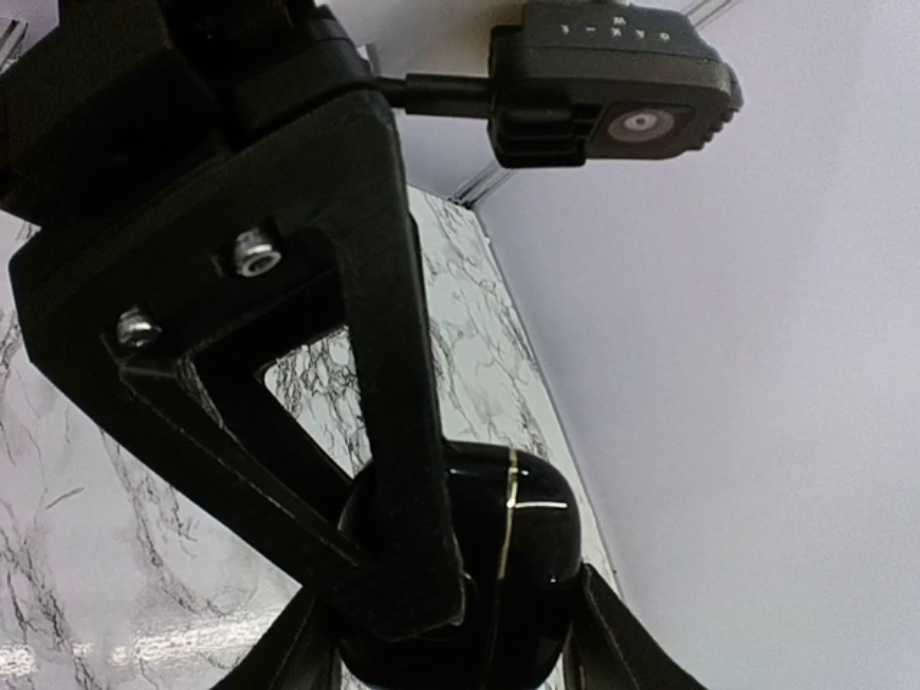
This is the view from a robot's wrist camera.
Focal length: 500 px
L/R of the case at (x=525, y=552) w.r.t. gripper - right
